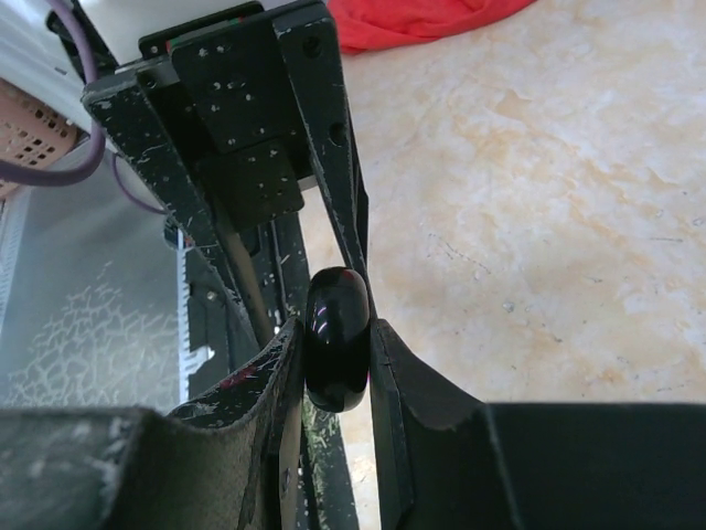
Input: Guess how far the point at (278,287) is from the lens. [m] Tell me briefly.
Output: The distance between the lens and the point at (278,287) is 0.454 metres.
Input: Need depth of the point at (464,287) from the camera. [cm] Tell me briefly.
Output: The distance between the lens and the point at (464,287) is 36.4 centimetres.
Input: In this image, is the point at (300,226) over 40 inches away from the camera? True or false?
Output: False.
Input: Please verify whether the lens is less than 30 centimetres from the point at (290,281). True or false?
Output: False.
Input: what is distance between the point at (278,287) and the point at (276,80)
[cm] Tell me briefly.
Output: The straight-line distance between the point at (278,287) and the point at (276,80) is 30.2 centimetres.
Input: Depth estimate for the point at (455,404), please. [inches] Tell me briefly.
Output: Seen from the camera, the point at (455,404) lies at a depth of 3.0 inches.
